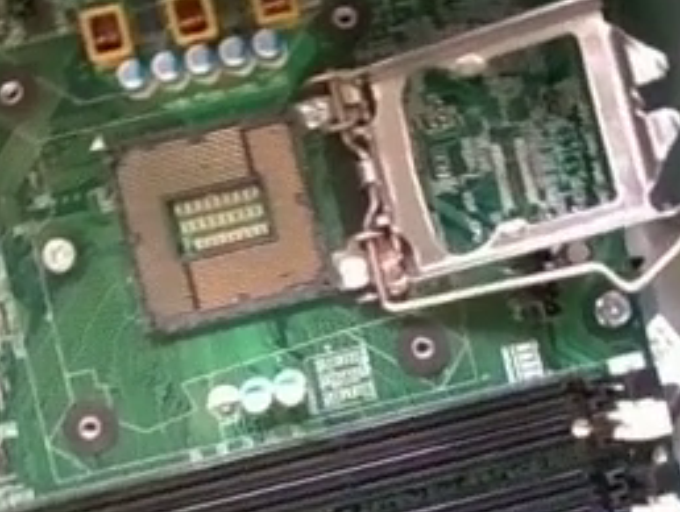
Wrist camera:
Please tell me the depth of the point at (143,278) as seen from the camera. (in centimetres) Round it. 23 centimetres
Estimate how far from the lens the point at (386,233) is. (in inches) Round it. 9 inches
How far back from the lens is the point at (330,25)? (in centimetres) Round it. 23 centimetres
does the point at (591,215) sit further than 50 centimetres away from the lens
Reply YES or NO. NO
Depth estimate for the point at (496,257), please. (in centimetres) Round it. 21 centimetres
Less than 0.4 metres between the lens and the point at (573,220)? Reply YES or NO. YES
